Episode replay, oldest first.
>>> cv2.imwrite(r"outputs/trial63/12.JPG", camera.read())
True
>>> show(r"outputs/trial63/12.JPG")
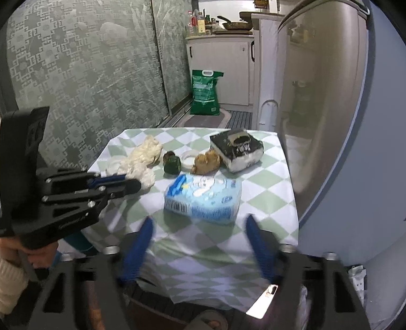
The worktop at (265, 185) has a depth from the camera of 183 mm.
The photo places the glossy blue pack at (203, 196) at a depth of 157 mm.
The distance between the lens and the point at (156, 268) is 163 mm.
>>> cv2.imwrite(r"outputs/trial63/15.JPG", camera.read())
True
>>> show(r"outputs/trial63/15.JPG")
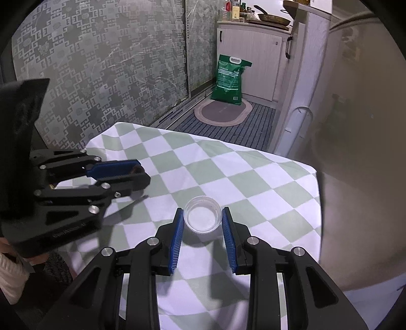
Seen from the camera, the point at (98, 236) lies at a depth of 112 mm.
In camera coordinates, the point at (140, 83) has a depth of 601 mm.
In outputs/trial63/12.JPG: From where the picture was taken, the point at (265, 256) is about 73 mm away.
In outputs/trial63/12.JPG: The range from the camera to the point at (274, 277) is 59 mm.
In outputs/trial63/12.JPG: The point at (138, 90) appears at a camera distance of 798 mm.
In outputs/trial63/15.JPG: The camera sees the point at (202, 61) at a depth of 1035 mm.
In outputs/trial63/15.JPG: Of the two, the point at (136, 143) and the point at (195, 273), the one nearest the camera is the point at (195, 273).
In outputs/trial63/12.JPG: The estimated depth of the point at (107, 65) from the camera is 539 mm.
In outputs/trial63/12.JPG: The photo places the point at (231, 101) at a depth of 1425 mm.
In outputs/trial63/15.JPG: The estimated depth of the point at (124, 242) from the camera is 114 mm.
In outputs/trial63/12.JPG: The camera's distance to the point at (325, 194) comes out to 161 mm.
